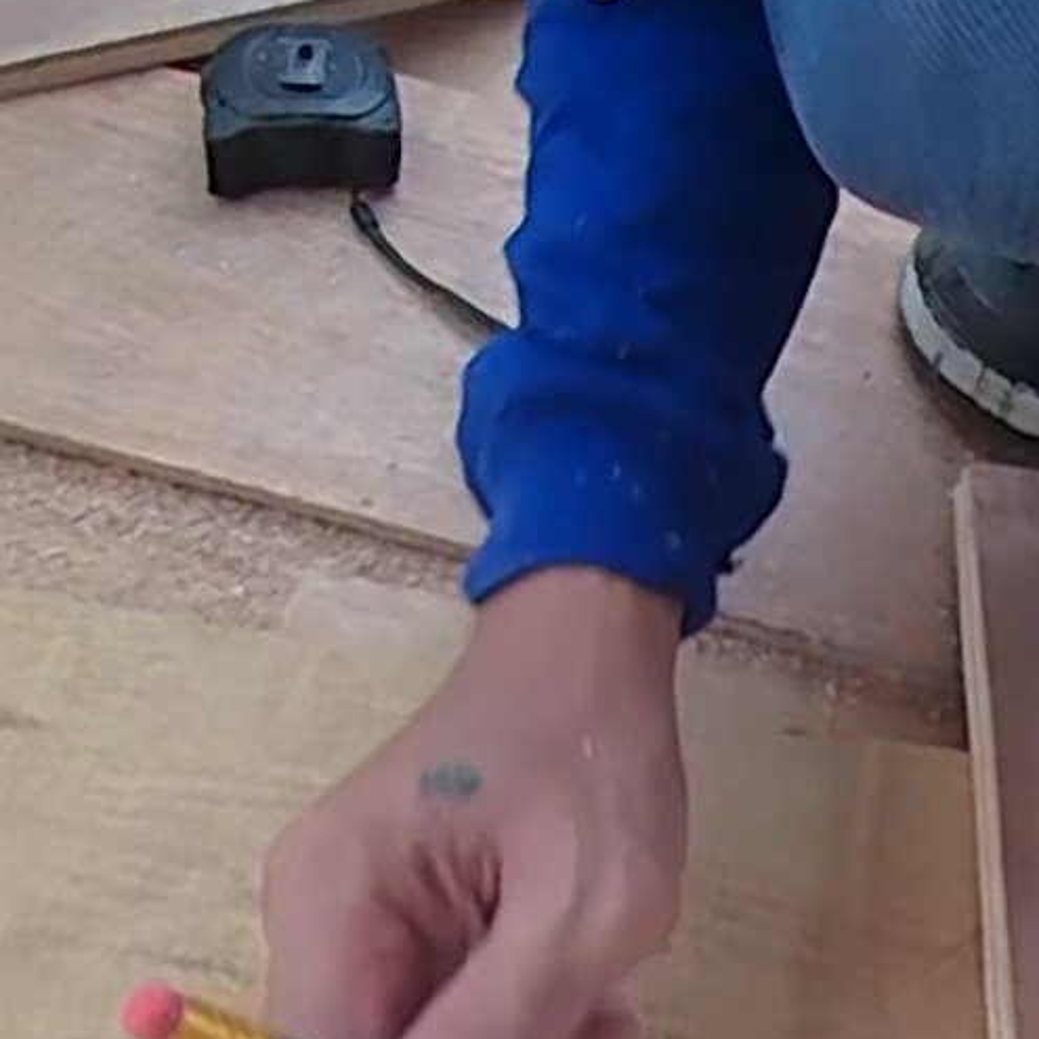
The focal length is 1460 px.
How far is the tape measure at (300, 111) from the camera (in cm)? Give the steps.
Edges: (201, 111), (401, 111)
Physical size: about 8.8 cm
Size in the image = 401 - 201 = 200 px
Distance from the camera = focal length * physical size / size in the image = 1460 * 8.8 / 200 = 64.2 cm
